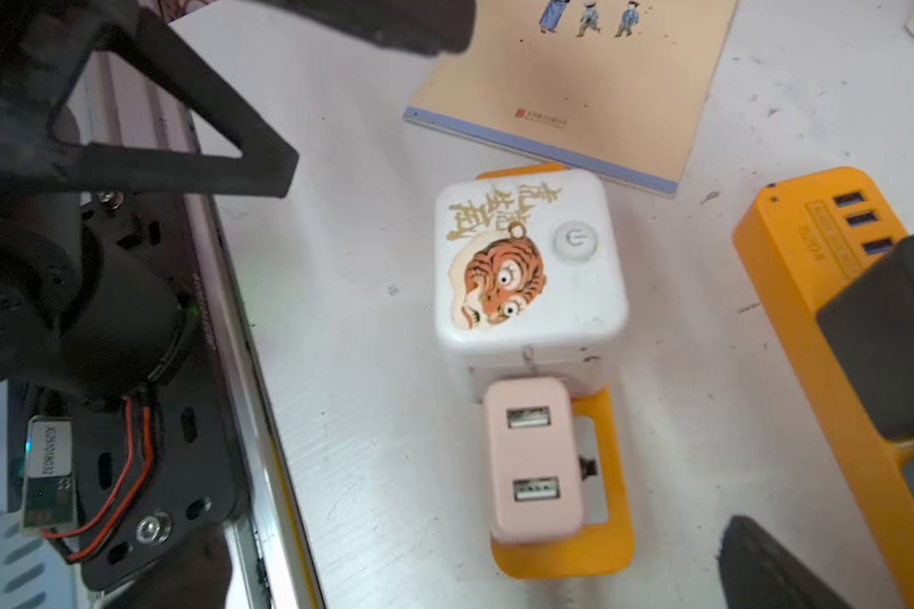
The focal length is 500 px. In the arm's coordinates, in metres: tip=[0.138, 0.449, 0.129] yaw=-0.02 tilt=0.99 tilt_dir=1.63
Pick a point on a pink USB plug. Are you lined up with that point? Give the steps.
Pink USB plug: at (534, 462)
Spot straight below the gripper: (510, 557)
Error right in the image ≈ 0.011 m
Error up in the image ≈ 0.021 m
Image right, in the arm's axes = (cos(yaw), sin(yaw)) = (cos(-0.02), sin(-0.02)) = (1.000, -0.020)
Image up, in the arm's axes = (-sin(yaw), cos(yaw)) = (0.020, 1.000)
Move = error right · image right + error up · image up = 0.011 · (1.000, -0.020) + 0.021 · (0.020, 1.000) = (0.011, 0.021) m
Target = tip + move = (0.138, 0.449) + (0.011, 0.021) = (0.149, 0.470) m
Distance to move = √(0.011² + 0.021²) = 0.024 m
Lined up (within 0.02 m)? 0.024 ≥ 0.02, so no
